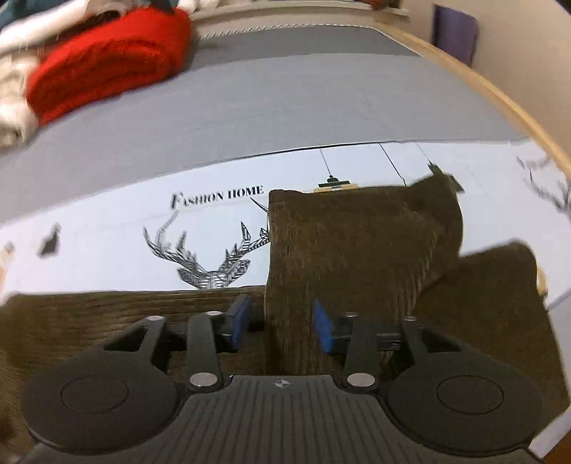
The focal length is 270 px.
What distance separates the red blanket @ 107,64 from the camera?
52.1 centimeters
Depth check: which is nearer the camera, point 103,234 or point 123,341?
Point 123,341
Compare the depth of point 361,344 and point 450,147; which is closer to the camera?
Point 361,344
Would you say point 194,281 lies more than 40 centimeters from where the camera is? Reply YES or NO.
NO
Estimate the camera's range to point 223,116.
46.2 centimeters
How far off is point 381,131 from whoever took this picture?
40.1 centimeters
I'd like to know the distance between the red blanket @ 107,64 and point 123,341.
84.1 centimeters
